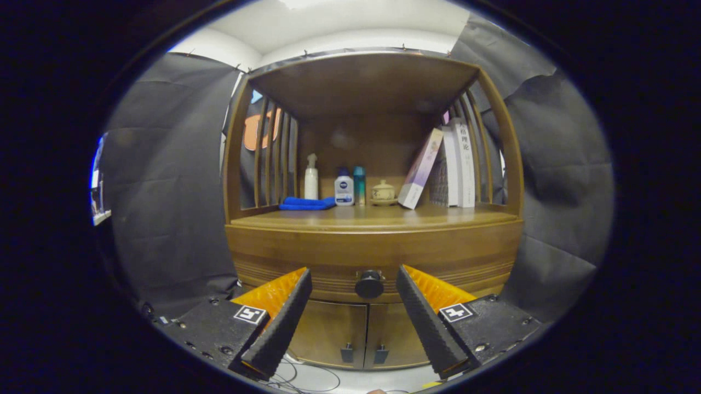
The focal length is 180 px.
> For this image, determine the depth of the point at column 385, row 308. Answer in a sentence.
From the lens, the point at column 385, row 308 is about 22.8 cm away.
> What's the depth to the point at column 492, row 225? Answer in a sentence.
The point at column 492, row 225 lies at roughly 20.9 cm from the camera.
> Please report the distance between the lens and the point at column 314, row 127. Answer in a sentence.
The point at column 314, row 127 lies at roughly 61.4 cm from the camera.
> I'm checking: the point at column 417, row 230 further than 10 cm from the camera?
Yes
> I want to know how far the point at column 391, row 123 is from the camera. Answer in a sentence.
The estimated depth of the point at column 391, row 123 from the camera is 57.6 cm.
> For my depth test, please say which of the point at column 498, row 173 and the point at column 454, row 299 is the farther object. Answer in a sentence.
Of the point at column 498, row 173 and the point at column 454, row 299, the one sitting further away is the point at column 498, row 173.
